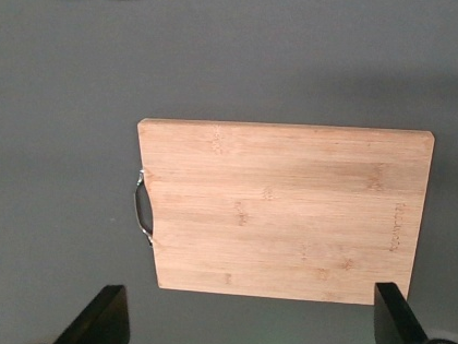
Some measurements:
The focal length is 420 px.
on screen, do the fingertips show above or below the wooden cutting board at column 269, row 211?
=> In the image, the fingertips are below the wooden cutting board at column 269, row 211.
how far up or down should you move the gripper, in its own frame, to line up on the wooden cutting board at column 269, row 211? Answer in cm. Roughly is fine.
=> It's 4 centimetres down in the gripper's frame.
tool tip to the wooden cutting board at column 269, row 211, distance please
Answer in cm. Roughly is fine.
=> My estimate: 34 centimetres.
